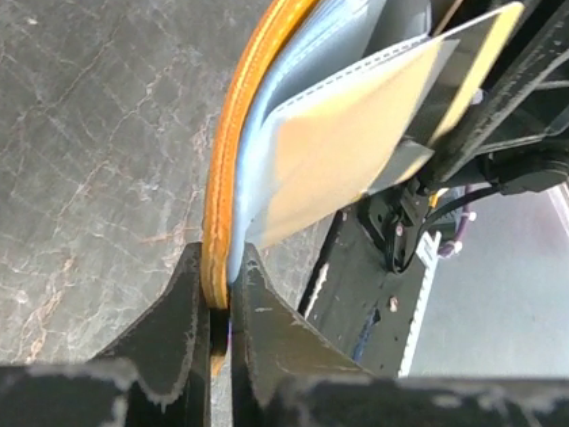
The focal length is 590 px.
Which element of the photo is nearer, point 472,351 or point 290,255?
point 290,255

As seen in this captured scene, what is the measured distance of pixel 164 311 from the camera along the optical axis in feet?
0.320

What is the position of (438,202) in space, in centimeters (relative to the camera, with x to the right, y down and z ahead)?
(14.0, -1.1, 55.7)

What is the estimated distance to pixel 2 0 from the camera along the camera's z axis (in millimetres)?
234

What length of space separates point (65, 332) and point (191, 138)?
0.123 m

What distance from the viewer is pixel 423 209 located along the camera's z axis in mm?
501

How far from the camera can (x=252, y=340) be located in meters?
0.086

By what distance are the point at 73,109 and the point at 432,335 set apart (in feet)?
1.181

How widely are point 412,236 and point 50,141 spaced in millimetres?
311

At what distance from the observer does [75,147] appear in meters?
0.256

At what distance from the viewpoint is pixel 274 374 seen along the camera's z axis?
0.240ft

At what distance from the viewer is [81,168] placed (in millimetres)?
258

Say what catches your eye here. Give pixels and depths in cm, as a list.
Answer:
- tan card (352, 126): 11.9 cm

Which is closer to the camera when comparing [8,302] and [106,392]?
[106,392]

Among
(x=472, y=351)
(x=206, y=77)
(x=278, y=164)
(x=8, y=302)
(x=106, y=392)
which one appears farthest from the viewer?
(x=472, y=351)

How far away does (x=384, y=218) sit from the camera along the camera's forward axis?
450 millimetres

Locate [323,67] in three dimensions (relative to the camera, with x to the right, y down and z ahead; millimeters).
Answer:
(7, -27, 107)

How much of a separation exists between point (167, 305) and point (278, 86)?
4.3cm
